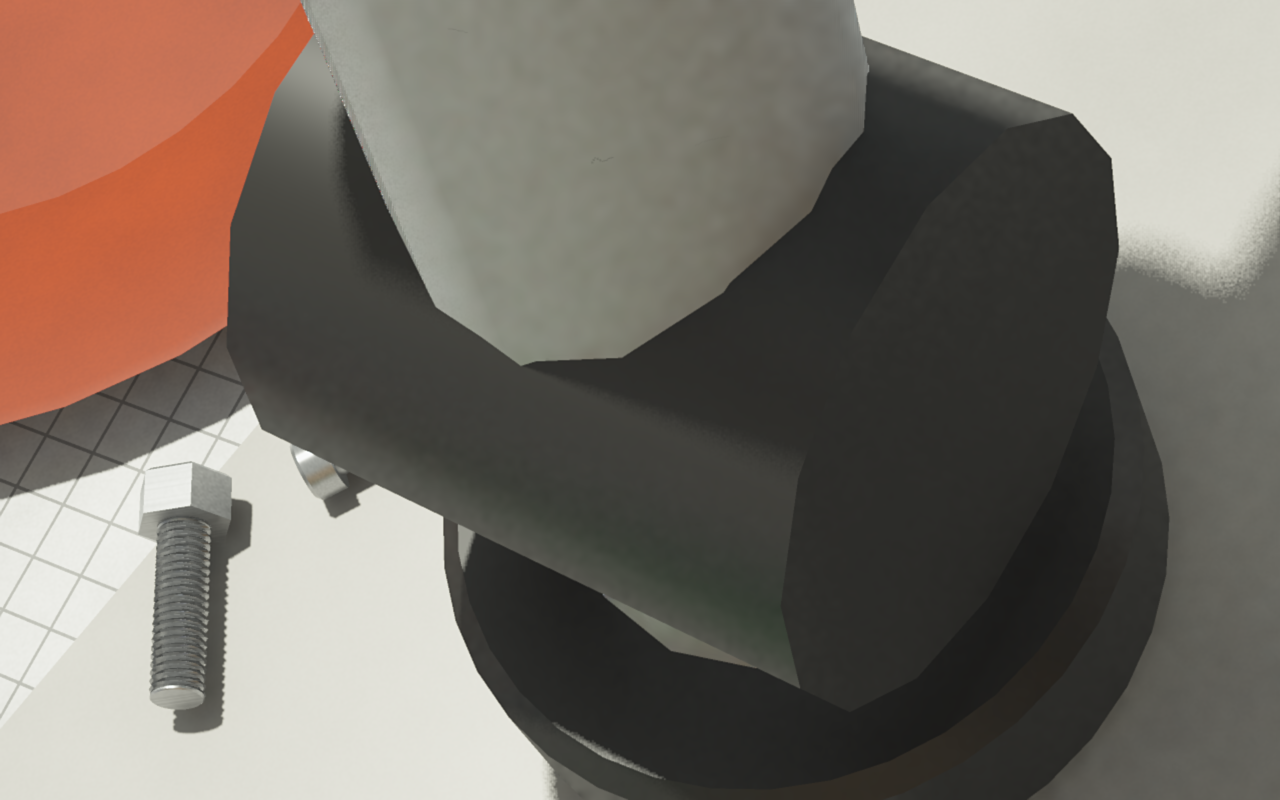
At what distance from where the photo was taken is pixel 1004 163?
0.445 meters

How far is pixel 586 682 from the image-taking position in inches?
20.83

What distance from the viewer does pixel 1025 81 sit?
1.963ft

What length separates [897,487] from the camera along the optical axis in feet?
1.493

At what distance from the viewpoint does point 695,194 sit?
1.369ft

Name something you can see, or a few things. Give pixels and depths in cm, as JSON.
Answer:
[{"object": "bolt", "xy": [181, 595], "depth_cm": 58.6}]

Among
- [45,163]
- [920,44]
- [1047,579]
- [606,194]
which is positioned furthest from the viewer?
[45,163]

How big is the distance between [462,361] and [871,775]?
102 mm

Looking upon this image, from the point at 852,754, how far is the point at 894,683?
0.108 feet

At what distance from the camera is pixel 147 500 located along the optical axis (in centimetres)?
59.3

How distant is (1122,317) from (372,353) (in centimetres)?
16.1

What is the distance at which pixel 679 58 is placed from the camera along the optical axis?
0.399m

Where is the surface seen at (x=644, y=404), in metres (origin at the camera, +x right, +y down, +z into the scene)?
(0.001, 0.001, 0.438)

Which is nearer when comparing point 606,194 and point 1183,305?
point 606,194

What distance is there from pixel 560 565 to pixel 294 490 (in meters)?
0.144

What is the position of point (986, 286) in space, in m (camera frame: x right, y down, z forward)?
(0.047, -0.016, 0.455)

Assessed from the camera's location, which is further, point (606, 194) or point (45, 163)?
point (45, 163)

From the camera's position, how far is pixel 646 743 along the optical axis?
0.521 m
